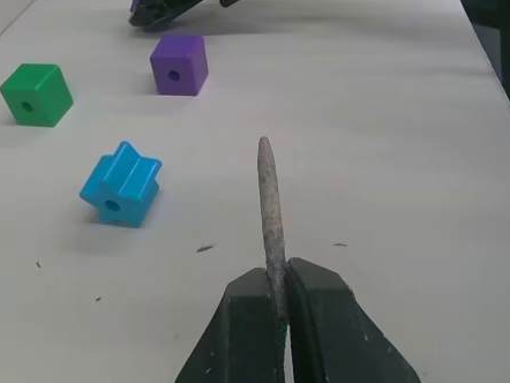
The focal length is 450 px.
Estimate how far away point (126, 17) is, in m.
0.34
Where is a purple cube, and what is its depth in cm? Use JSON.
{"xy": [180, 54], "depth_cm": 25.0}
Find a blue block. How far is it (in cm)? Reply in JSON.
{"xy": [120, 187], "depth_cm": 18.3}
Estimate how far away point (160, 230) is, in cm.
19.7
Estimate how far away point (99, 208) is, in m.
0.19
